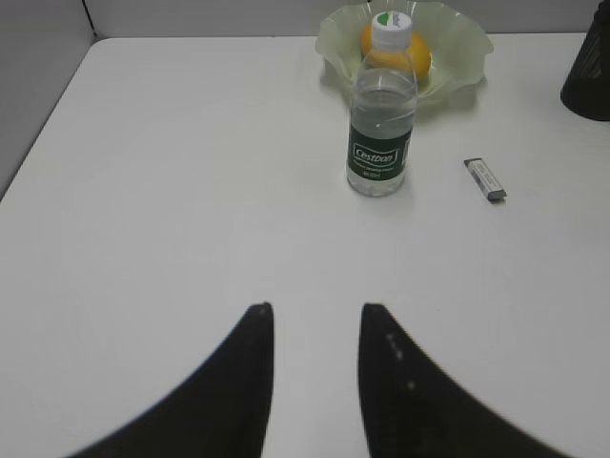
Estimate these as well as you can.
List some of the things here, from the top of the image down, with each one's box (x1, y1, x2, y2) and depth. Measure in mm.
pale green bowl: [315, 0, 494, 102], 608 mm
black mesh container: [560, 0, 610, 121], 545 mm
clear plastic water bottle: [347, 11, 417, 197], 394 mm
orange fruit: [360, 24, 432, 79], 575 mm
small gray rectangular object: [464, 157, 507, 202], 475 mm

